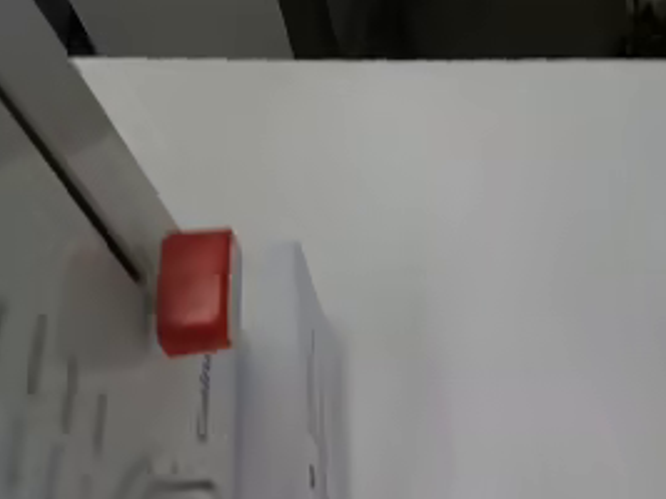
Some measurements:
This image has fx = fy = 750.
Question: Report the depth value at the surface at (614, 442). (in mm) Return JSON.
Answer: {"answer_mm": 301}

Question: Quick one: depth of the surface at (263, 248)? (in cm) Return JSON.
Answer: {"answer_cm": 38.9}

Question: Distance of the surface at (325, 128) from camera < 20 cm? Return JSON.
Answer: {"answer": false}

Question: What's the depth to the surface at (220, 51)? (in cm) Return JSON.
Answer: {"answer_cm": 150.9}

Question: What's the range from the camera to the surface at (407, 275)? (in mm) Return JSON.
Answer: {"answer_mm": 363}

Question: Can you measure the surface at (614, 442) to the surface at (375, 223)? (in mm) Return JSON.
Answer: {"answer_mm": 153}

